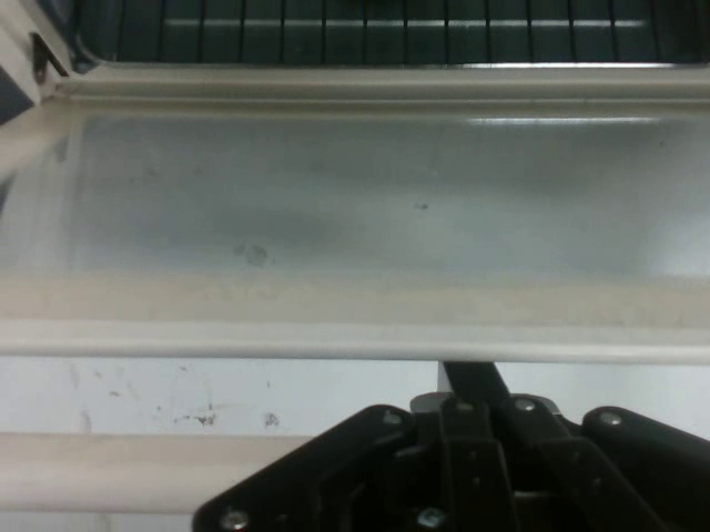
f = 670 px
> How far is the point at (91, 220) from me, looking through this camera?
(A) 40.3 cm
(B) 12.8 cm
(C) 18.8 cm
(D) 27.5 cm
A
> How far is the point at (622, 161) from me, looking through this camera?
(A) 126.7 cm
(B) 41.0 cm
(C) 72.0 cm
B
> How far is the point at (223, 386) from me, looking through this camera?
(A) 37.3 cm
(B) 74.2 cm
A
